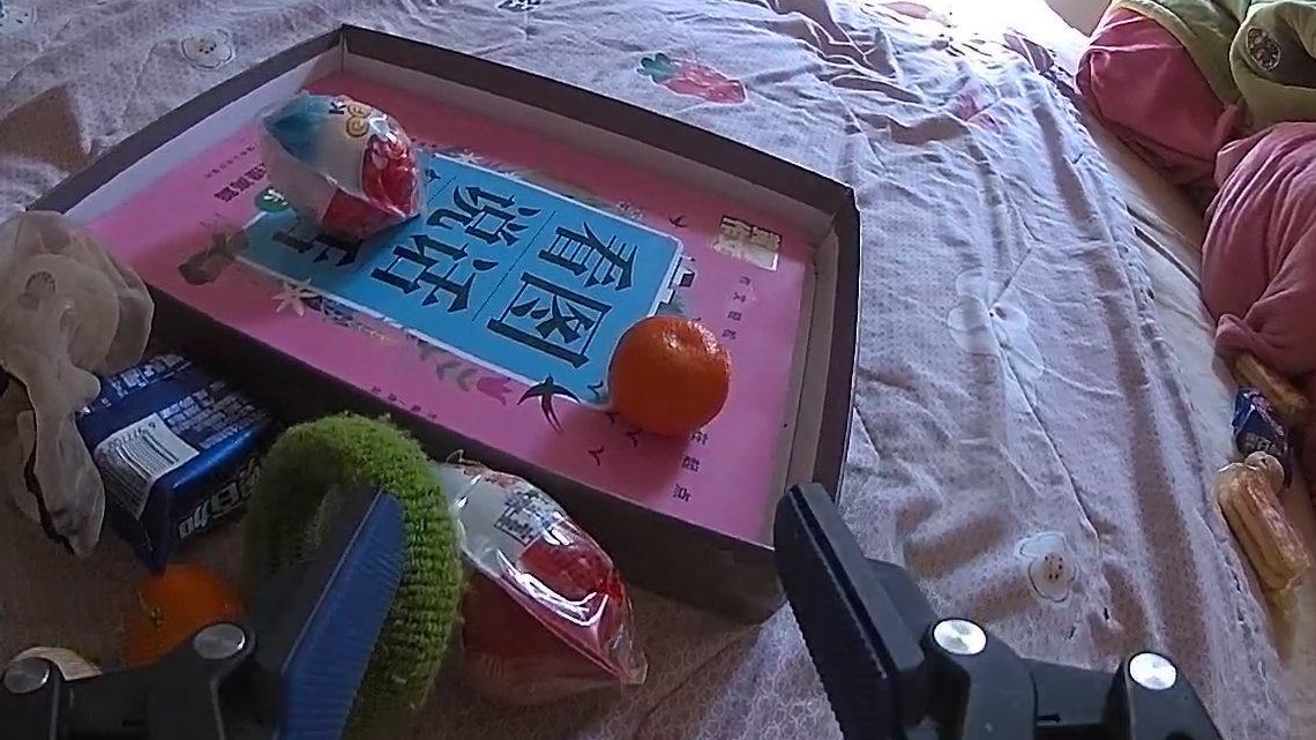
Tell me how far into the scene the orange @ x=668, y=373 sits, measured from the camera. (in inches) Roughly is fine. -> 8 in.
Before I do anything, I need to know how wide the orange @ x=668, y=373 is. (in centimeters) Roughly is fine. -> 4 cm.
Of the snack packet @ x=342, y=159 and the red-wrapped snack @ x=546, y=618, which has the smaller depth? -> The red-wrapped snack.
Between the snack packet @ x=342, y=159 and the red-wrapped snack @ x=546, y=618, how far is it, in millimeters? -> 178 mm.
